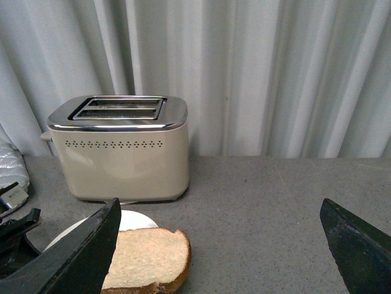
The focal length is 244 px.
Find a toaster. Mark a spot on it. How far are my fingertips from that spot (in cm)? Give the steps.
Where the fingertips would meet: at (215, 204), depth: about 10.0 cm
Toaster: at (119, 150), depth: about 42.4 cm
Forward = object depth - fingertip depth = 42.4 - 10.0 = 32.4 cm
Right of the fingertips: about -14.1 cm
Down from the fingertips: about -2.2 cm
Distance = sqrt(forward^2 + right^2 + down^2) = sqrt(32.4^2 + (-14.1)^2 + (-2.2)^2) = 35.4 cm
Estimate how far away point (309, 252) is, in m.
0.41
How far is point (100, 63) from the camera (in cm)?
56.9
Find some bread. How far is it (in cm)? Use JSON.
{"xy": [146, 260], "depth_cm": 32.0}
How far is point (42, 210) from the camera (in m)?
0.49
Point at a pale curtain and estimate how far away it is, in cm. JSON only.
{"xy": [275, 73], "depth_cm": 58.1}
